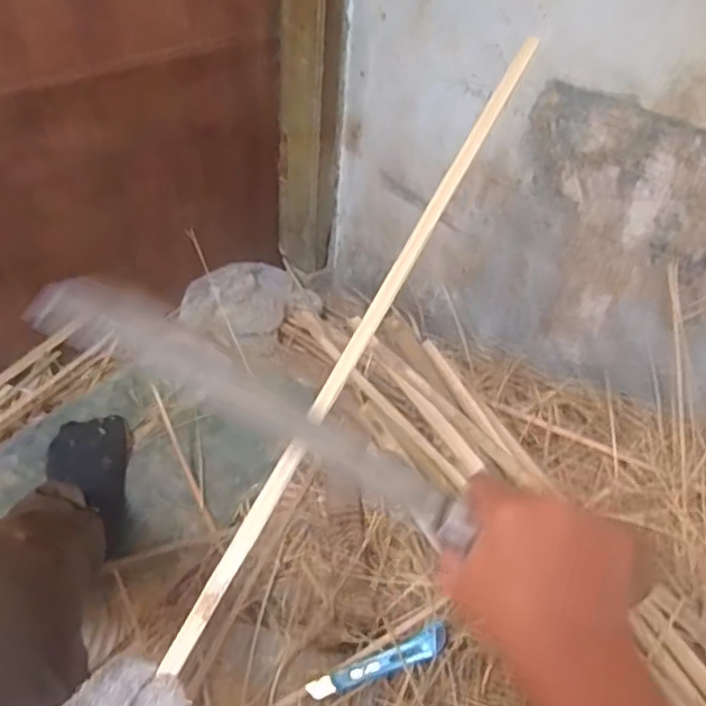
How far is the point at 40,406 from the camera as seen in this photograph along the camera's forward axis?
3.539 ft

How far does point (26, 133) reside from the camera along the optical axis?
3.144ft

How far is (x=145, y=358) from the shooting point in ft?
3.736

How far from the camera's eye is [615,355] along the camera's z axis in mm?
975

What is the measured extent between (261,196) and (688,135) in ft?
2.573

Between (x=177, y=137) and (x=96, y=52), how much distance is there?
175mm

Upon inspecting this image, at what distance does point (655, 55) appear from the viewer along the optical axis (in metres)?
0.764

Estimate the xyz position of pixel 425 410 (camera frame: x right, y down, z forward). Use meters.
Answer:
(0.109, 0.087, 0.999)

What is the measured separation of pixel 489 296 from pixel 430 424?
25.5 cm

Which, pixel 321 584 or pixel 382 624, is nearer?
pixel 382 624

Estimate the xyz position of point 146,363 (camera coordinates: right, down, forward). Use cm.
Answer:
(-35.3, 1.8, 112.8)

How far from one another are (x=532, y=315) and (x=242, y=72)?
0.617 m

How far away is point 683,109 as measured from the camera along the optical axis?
765 millimetres

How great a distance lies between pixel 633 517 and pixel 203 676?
0.577 meters

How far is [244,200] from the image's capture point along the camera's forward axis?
127.7 cm

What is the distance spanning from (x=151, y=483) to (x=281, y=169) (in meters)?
0.672

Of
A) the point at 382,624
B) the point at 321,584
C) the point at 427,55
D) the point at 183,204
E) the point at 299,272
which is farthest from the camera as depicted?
the point at 299,272

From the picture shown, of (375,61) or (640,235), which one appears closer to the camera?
(640,235)

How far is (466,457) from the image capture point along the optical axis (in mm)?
943

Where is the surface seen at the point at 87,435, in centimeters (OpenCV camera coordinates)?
(-38.1, 11.9, 95.2)

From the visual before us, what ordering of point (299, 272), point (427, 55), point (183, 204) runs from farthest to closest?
point (299, 272)
point (183, 204)
point (427, 55)

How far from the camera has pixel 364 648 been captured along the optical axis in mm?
781

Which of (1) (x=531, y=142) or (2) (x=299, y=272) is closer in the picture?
(1) (x=531, y=142)
